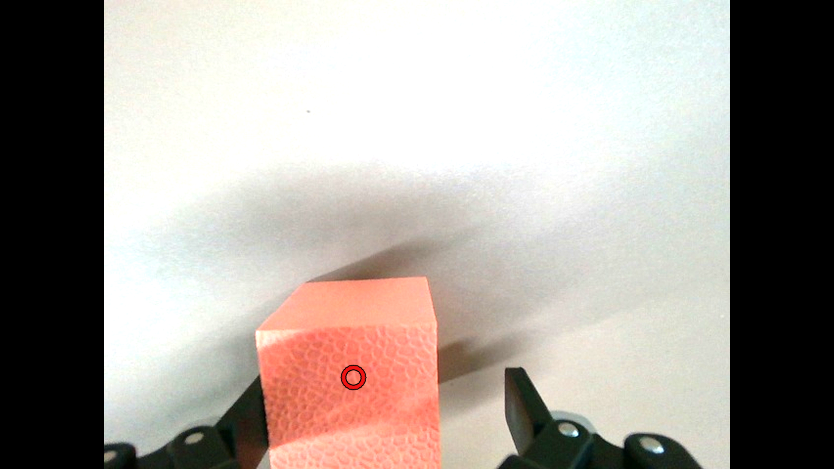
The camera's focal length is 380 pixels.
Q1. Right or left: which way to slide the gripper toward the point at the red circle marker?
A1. left

